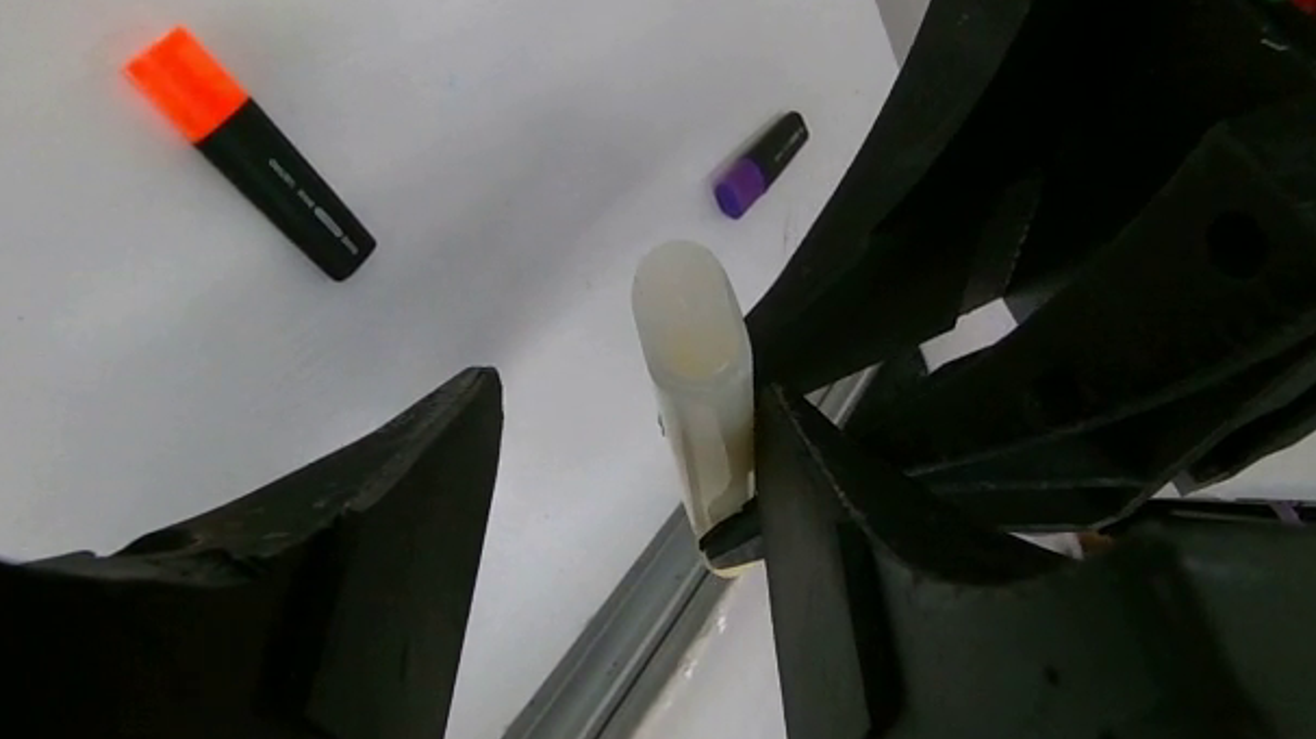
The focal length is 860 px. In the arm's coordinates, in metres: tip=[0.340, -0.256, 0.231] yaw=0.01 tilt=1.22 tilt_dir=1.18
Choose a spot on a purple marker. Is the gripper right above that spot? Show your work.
Purple marker: pixel (754, 170)
Going straight down, the gripper lands at: (621, 392)
Offset right in the picture ≈ 0.305 m
Offset up in the picture ≈ 0.155 m
Picture right, in the arm's axes = (cos(yaw), sin(yaw)) = (cos(0.01), sin(0.01)) = (1.000, 0.010)
Picture up, in the arm's axes = (-sin(yaw), cos(yaw)) = (-0.010, 1.000)
Move = offset right · picture right + offset up · picture up = 0.305 · (1.000, 0.010) + 0.155 · (-0.010, 1.000) = (0.303, 0.158) m
Target = tip + move = (0.340, -0.256) + (0.303, 0.158) = (0.643, -0.098) m
Distance to move = √(0.303² + 0.158²) = 0.342 m
Lined up (within 0.02 m)? 0.342 ≥ 0.02, so no
